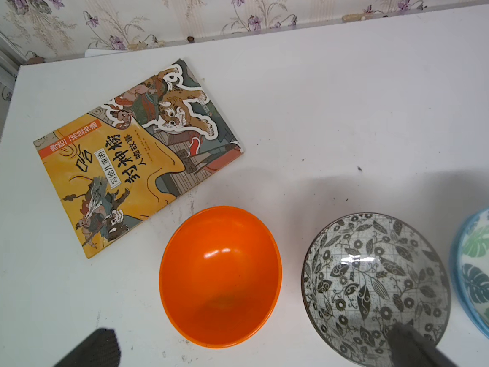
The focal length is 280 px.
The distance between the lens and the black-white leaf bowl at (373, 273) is 28.5 centimetres.
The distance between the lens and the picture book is 38.0 centimetres.
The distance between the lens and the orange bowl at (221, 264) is 30.2 centimetres.
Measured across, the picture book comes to 23.0 centimetres.
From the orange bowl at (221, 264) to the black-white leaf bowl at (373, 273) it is 15.5 centimetres.
